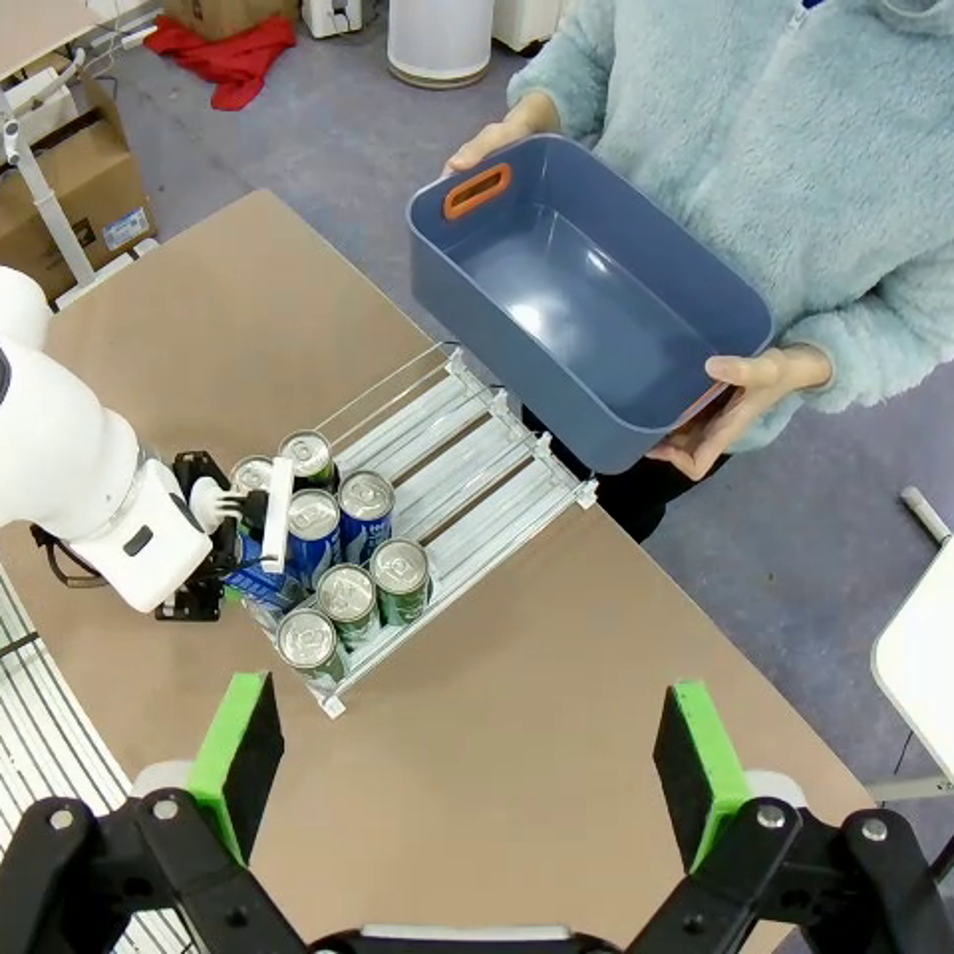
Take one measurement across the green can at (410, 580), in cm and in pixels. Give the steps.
Real size ≈ 4.8 cm
Edge pixels: (375, 585), (431, 578)
Size in the image = sqrt((431 - 375)^2 + (585 - 578)^2) = 56 px
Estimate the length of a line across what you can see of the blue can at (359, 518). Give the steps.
Real size ≈ 4.7 cm
Edge pixels: (340, 518), (390, 518)
Size in the image = 390 - 340 = 50 px
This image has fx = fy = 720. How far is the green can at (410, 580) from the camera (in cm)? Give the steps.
Depth = focal length * real size / size in the image = 720 * 4.8 / 56 = 61.7 cm
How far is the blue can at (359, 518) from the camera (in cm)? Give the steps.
Depth = focal length * real size / size in the image = 720 * 4.7 / 50 = 67.7 cm
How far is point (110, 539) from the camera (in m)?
0.408
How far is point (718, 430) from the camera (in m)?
0.559
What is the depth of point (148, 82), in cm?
240.1
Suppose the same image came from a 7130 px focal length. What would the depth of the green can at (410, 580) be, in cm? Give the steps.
Depth = focal length * real size / size in the image = 7130 * 4.8 / 56 = 611.1 cm
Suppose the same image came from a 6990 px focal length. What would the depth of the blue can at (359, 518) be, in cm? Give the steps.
Depth = focal length * real size / size in the image = 6990 * 4.7 / 50 = 657.1 cm
